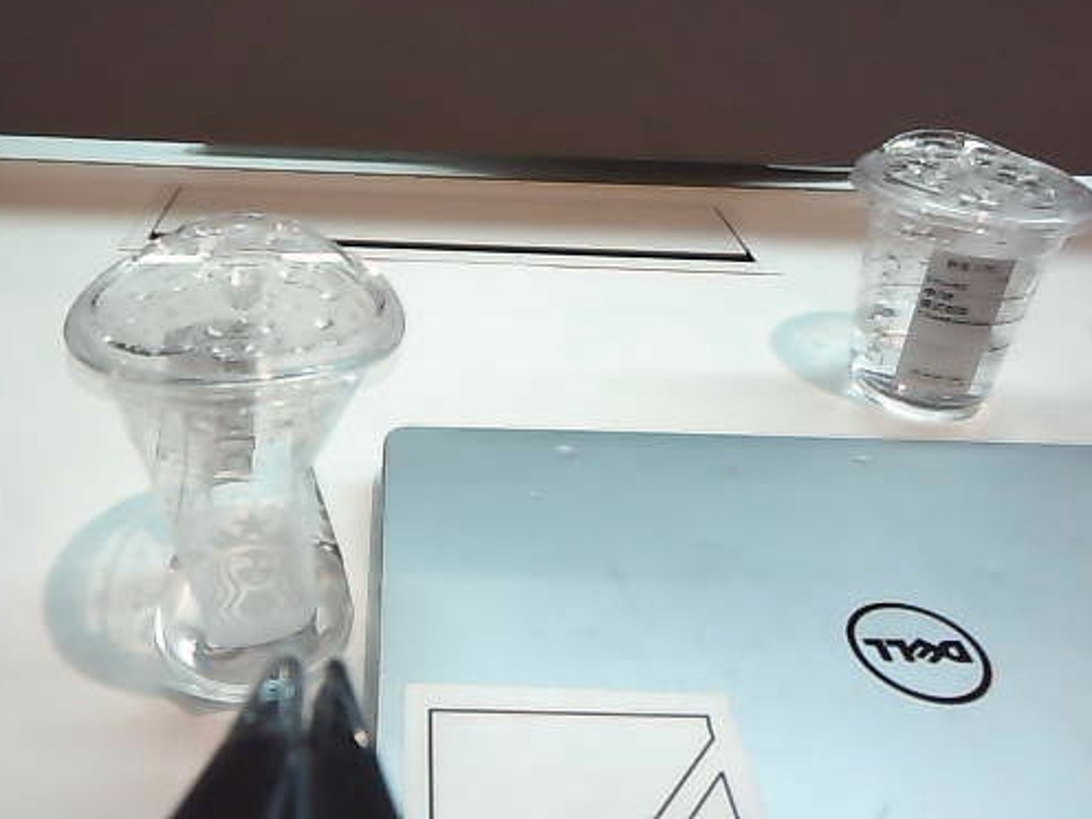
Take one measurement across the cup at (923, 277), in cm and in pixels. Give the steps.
Physical size: about 12.5 cm
Opposite edges: (857, 388), (1001, 148)
Apparent size = sqrt((1001 - 857)^2 + (388 - 148)^2) = 280 px
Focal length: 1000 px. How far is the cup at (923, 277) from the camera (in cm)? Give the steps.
Depth = focal length * physical size / apparent size = 1000 * 12.5 / 280 = 44.6 cm
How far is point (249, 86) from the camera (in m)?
0.711
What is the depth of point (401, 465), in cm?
37.8
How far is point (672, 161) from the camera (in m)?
0.733
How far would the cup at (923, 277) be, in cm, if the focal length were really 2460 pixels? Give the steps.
Depth = focal length * physical size / apparent size = 2460 * 12.5 / 280 = 109.8 cm
